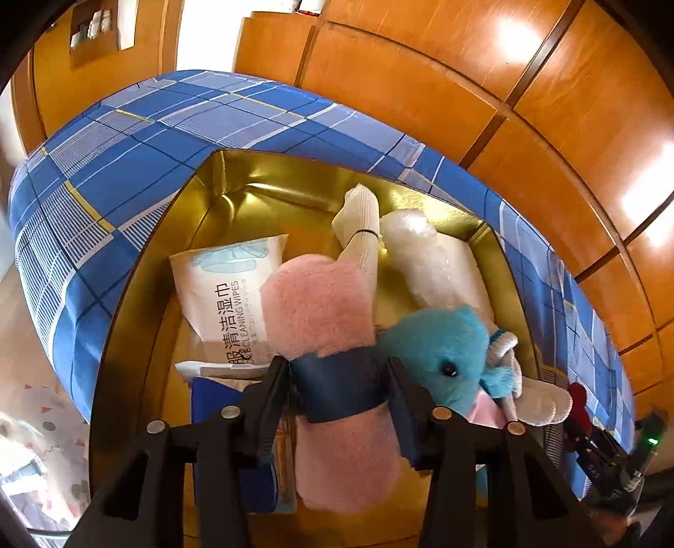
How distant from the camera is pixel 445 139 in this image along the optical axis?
0.39 metres

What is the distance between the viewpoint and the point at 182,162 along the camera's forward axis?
0.715ft

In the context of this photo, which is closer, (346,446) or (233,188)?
(346,446)

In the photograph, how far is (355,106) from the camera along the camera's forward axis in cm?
41.5

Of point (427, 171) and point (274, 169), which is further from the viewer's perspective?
point (427, 171)

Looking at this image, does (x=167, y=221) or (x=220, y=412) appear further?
(x=167, y=221)

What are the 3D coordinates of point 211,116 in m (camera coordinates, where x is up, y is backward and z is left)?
(0.255, -0.276, 0.178)

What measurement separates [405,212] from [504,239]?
246 mm

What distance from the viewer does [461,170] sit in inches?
14.53

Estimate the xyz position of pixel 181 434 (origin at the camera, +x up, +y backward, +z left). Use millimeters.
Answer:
(-46, -65, 51)

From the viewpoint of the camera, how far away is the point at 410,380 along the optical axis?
9.5 cm

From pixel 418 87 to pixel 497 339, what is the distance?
43.8 cm

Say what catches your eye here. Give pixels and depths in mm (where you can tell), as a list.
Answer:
- blue plaid bedsheet (127, 139)
- white knitted sock (358, 224): 173 mm
- rolled pink plush cloth (320, 308): 114 mm
- dark blue band (339, 386)
- white wipes pack (230, 295): 141 mm
- open gold-lined box (139, 270): 110 mm

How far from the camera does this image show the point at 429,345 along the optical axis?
0.12 metres

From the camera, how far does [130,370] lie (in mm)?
103

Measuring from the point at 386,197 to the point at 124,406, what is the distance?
9.68 inches

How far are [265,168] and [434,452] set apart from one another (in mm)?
223

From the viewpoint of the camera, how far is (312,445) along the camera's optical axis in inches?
3.77
